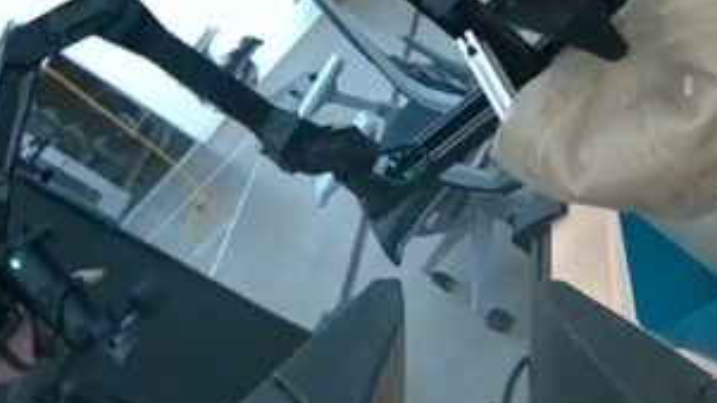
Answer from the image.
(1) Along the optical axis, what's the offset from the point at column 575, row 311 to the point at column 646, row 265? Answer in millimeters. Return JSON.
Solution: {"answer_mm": 337}
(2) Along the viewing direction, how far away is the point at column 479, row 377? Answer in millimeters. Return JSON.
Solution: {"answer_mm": 2010}
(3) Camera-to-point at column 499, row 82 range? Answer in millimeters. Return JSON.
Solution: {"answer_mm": 722}
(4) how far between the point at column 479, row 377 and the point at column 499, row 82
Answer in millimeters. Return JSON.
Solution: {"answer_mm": 1422}
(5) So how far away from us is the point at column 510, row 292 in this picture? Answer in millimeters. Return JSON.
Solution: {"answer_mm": 2041}
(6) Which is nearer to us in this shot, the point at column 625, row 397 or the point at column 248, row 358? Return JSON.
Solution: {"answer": "point at column 625, row 397"}
